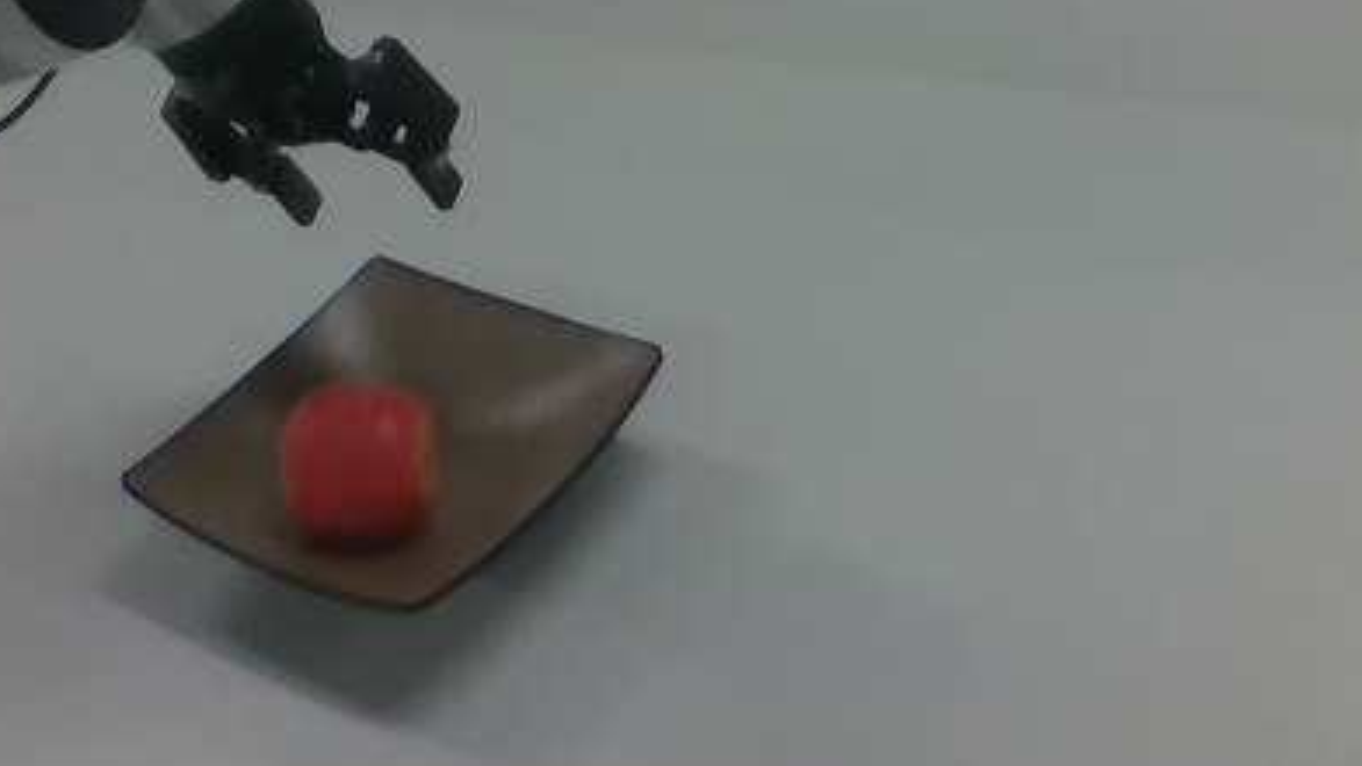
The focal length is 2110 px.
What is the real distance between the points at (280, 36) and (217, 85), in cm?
3.8
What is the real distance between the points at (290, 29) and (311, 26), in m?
0.02
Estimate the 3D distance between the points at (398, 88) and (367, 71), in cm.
1.8
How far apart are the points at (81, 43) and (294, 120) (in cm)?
18.8
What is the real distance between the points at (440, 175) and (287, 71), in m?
0.10
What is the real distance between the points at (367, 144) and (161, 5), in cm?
13.4
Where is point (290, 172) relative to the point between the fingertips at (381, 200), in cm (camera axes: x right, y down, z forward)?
-4.8, -1.4, 0.9
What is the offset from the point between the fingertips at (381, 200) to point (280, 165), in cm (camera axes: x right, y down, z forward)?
-5.3, -1.8, 0.3
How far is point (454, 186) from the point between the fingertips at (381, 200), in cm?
5.7
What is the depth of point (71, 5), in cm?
84.2
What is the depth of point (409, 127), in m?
1.02
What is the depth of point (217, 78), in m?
0.99
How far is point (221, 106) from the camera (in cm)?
100.7
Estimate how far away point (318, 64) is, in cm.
101.3
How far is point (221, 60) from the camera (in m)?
0.99
